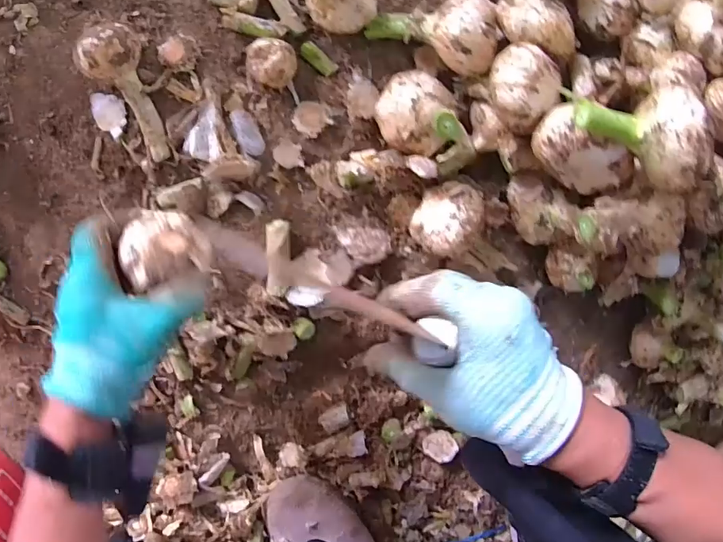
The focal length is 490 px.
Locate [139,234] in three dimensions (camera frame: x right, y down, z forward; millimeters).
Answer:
(-129, -22, 265)

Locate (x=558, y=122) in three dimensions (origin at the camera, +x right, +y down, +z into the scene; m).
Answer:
(0.125, -0.091, 0.278)

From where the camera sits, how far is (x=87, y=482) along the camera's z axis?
21.4cm

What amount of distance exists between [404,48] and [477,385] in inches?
10.21

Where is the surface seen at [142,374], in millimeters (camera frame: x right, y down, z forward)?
(-114, 55, 234)

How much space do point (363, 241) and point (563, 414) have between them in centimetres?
20.7

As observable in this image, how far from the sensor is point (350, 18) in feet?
1.050

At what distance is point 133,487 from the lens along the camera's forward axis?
262 millimetres

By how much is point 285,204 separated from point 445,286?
0.604 ft

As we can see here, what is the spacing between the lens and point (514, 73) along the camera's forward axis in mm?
281

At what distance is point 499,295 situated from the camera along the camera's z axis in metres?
0.239

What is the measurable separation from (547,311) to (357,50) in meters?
0.272

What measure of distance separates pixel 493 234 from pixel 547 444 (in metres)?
0.206

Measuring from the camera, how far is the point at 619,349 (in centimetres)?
44.0

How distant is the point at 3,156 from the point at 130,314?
0.831 ft

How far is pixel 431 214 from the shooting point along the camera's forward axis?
1.158 ft

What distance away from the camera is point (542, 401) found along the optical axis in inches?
8.80

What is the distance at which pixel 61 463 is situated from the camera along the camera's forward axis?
0.205m
